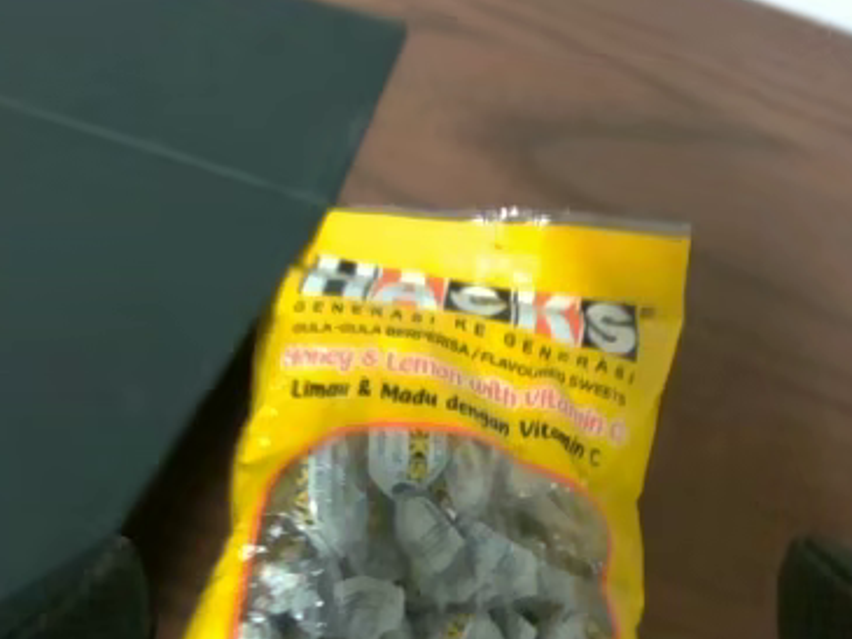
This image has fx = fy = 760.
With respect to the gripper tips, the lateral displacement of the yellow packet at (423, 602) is 0.6 cm to the left.
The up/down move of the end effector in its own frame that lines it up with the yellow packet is 4.7 cm down.
